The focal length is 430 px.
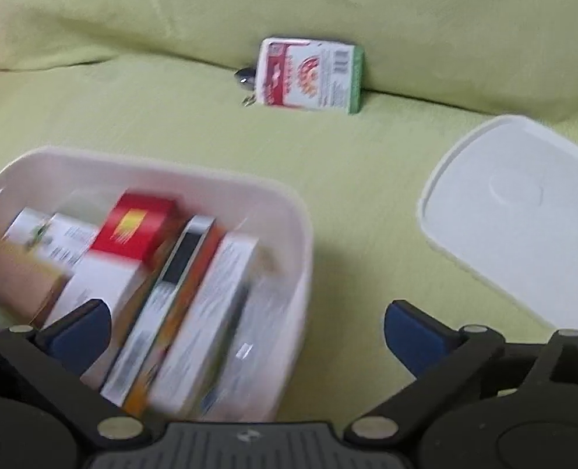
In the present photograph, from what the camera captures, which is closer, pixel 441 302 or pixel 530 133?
pixel 441 302

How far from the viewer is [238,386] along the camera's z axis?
247mm

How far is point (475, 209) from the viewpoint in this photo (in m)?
0.368

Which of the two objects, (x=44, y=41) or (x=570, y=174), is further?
(x=44, y=41)

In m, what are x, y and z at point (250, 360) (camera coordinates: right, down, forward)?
(-0.022, 0.076, 0.253)

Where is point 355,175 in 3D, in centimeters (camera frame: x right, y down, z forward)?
(6.5, -5.7, 41.9)

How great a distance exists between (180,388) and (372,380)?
13.4cm

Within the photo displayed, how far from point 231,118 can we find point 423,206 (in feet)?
0.847

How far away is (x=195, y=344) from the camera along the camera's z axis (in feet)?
0.788

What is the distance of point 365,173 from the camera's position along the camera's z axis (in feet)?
1.375

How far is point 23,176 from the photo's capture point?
0.320 meters

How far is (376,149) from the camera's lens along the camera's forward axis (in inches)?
17.33

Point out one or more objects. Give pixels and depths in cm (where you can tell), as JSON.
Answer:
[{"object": "white plastic bin", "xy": [292, 245]}, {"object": "red-and-white packet", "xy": [310, 77], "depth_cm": 48.7}, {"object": "red-topped box", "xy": [138, 225], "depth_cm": 25.9}]

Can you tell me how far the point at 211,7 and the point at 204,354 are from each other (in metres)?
0.454

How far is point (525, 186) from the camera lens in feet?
1.246

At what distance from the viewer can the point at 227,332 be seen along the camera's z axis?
0.823ft

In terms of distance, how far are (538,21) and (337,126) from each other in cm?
25.2
